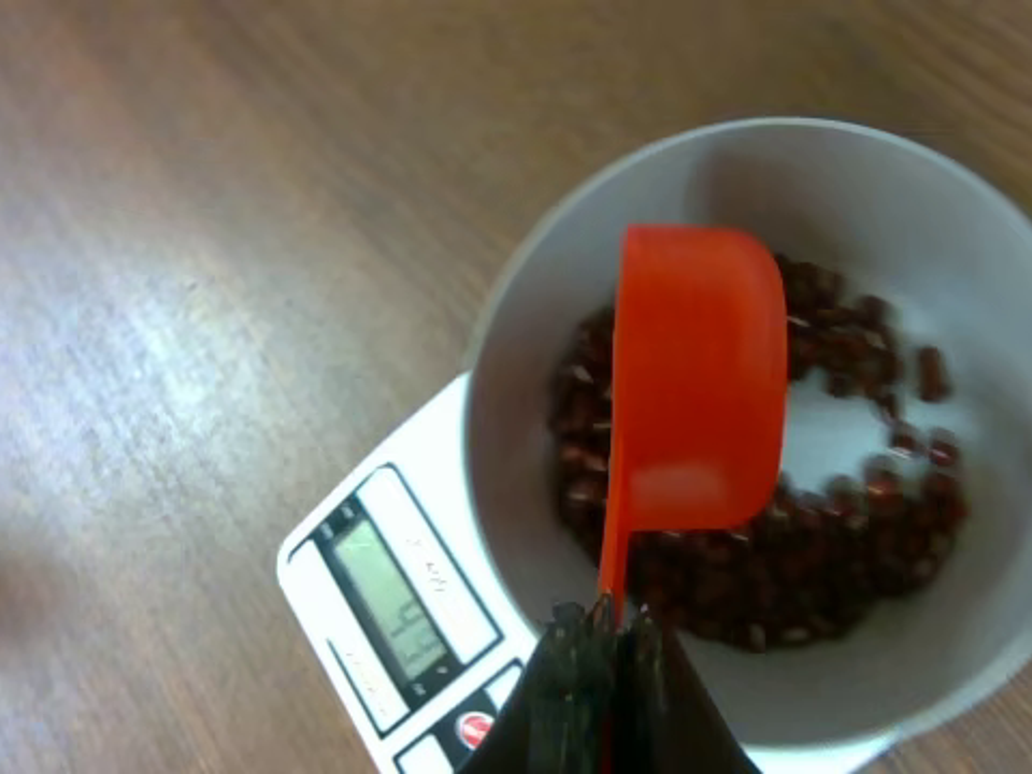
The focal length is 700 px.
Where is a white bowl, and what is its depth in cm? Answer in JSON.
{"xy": [850, 196], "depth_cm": 15.0}
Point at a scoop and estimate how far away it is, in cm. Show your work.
Position in the image: (701, 299)
Edge pixels: (690, 529), (708, 229)
Span in pixels = √((708 − 690)² + (529 − 229)²) = 301 px
Real span ≈ 5.6 cm
Distance from the camera = focal length × real span / span in pixels = 700 × 5.6 / 301 = 13.0 cm
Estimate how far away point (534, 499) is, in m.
0.154
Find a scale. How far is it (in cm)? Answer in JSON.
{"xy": [420, 633], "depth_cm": 21.1}
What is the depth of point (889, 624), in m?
0.149
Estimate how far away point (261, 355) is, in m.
0.270
